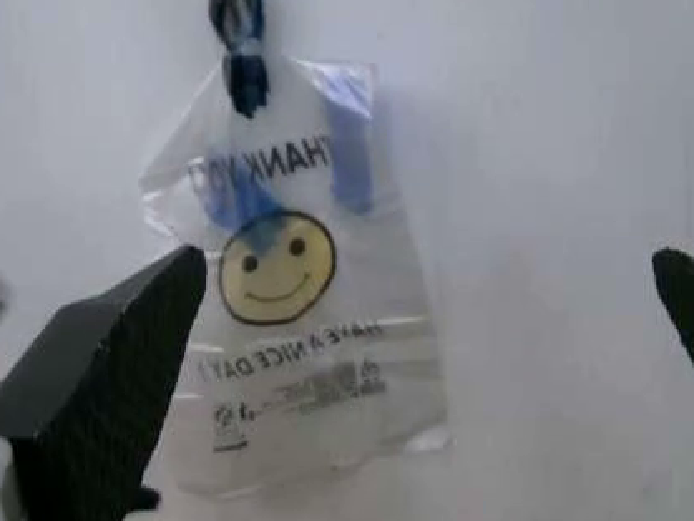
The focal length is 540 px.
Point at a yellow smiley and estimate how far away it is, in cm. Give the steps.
Pixel: (271, 286)
Edges: (219, 267), (334, 267)
Apparent size = 334 - 219 = 115 px
Real size ~ 11.7 cm
Distance from the camera = focal length * real size / apparent size = 540 * 11.7 / 115 = 54.9 cm
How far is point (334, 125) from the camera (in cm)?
53.2
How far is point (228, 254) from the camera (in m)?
0.546
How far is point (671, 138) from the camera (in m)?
0.504
